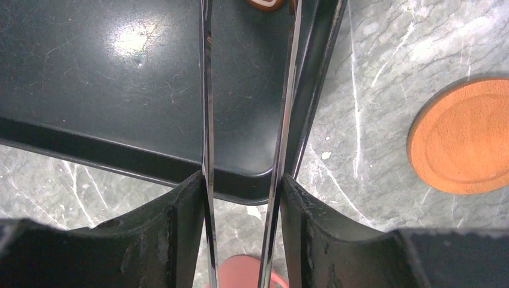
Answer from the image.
If I poke the black tray near (101, 105) on its right side, will it slide toward the centre of the photo? -> no
Would taping a card over the right half of the image leave the black tray near (101, 105) mostly uncovered? -> yes
